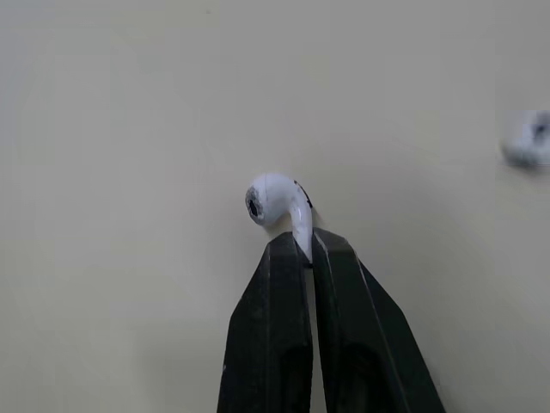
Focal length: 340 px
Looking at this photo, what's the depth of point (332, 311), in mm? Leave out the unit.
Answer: 67
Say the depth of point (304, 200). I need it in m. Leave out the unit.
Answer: 0.10
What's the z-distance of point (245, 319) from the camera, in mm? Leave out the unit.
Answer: 66
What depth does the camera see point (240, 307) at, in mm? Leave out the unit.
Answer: 69
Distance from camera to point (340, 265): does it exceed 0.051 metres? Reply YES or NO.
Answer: YES.
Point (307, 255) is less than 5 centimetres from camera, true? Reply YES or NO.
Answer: NO.
